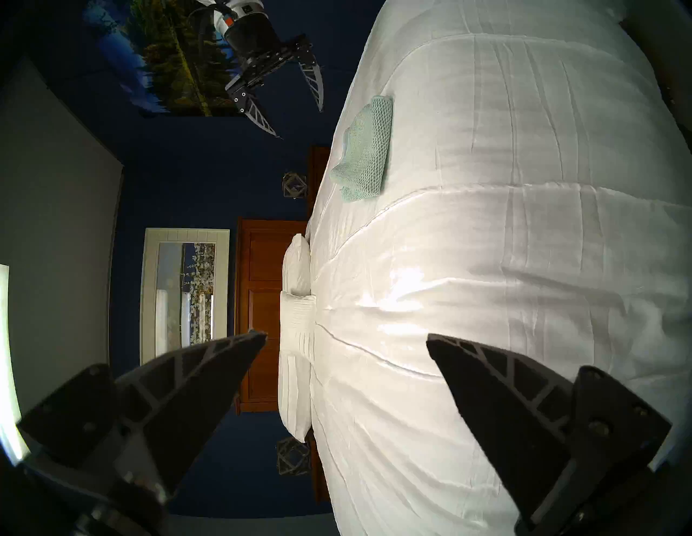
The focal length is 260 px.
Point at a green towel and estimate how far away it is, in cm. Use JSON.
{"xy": [359, 172], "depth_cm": 45.7}
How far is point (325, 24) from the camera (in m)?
1.062
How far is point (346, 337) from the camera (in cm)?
62.5
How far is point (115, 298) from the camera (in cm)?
200.8
